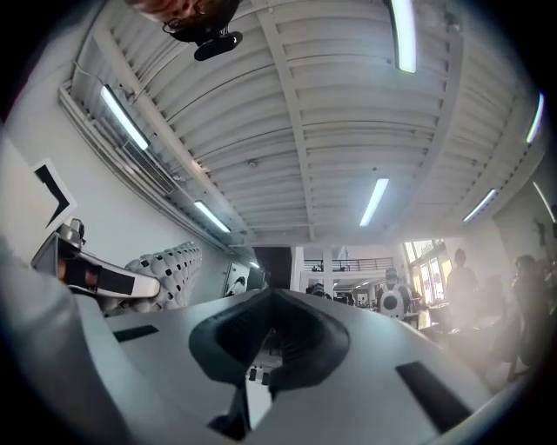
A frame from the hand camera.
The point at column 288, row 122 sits 1.26 metres from the camera.
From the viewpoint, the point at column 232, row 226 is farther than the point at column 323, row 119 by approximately 2.30 metres.
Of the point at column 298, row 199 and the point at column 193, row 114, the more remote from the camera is the point at column 298, row 199.
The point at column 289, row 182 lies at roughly 2.02 metres from the camera.
